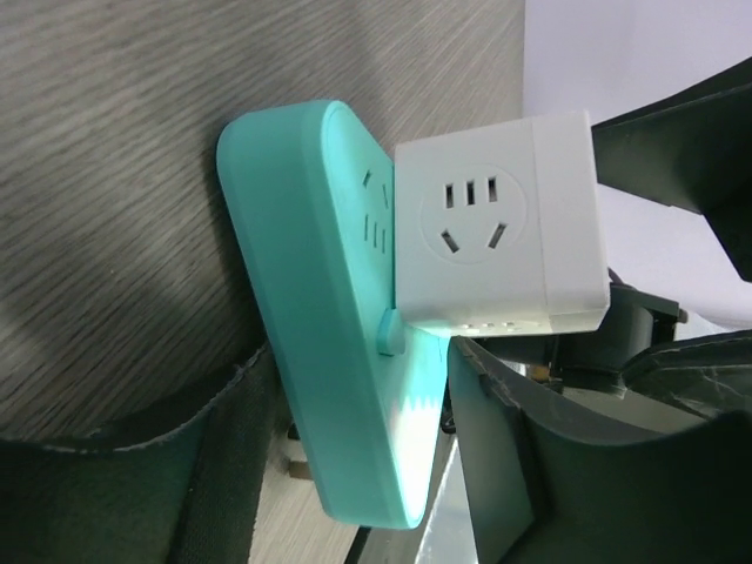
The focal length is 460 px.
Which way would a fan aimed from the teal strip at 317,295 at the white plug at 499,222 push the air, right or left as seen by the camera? right
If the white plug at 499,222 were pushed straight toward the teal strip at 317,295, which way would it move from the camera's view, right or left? left
